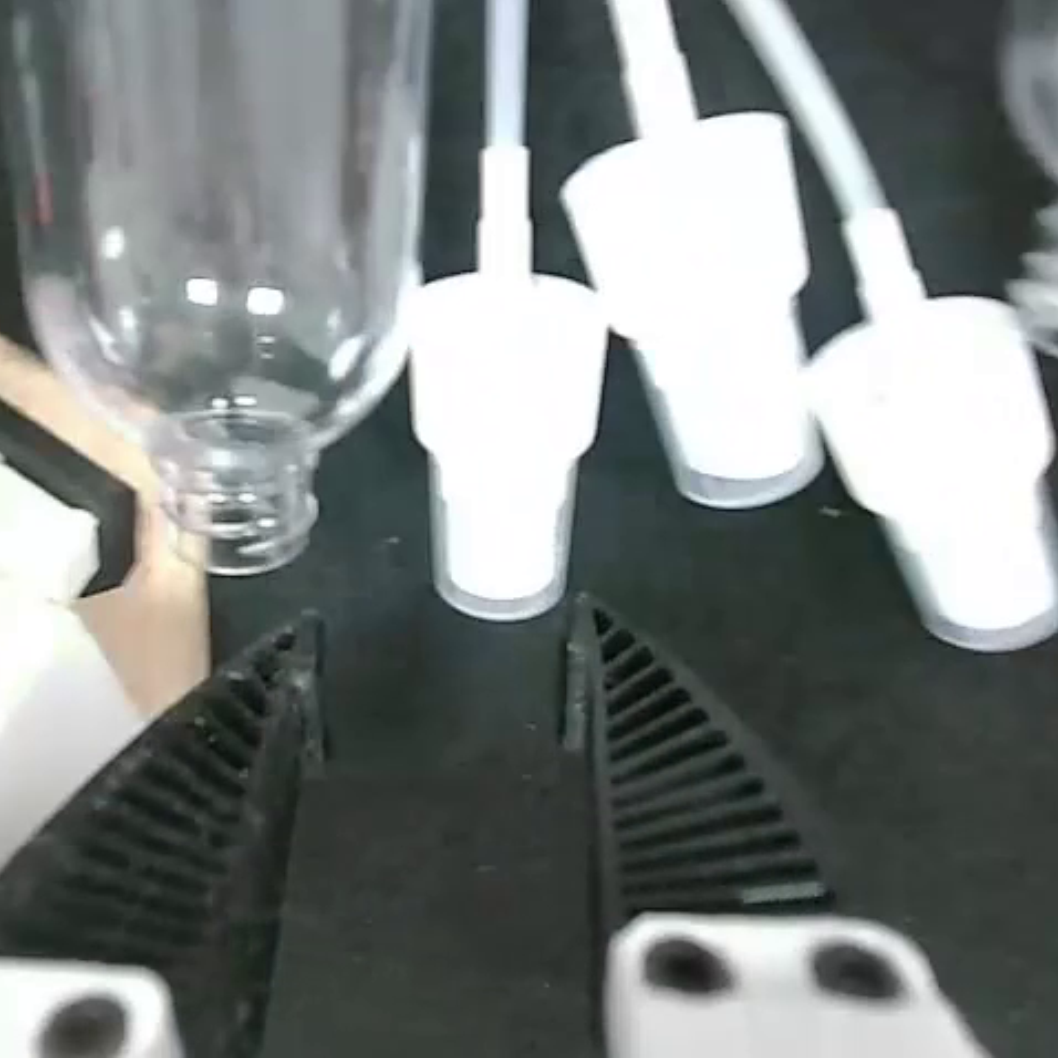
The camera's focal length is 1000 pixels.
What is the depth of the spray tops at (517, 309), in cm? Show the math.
Real span ≈ 2.4 cm
Opposite edges: (416, 297), (605, 320)
Span in pixels = √((605 - 416)² + (320 - 297)²) = 190 px
Depth = focal length × real span / span in pixels = 1000 × 2.4 / 190 = 12.6 cm
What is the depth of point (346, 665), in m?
0.163
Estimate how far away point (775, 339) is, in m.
0.124
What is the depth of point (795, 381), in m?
0.130
